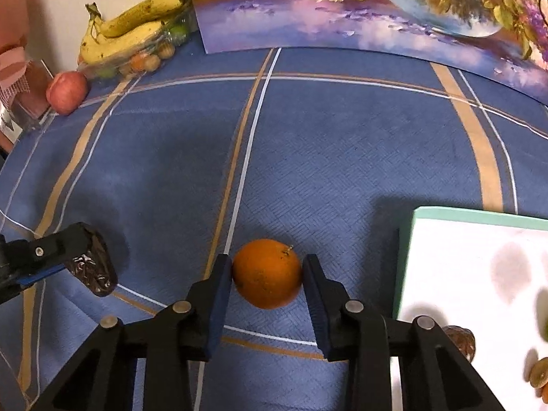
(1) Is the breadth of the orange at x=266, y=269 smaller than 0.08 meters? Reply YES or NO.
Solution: YES
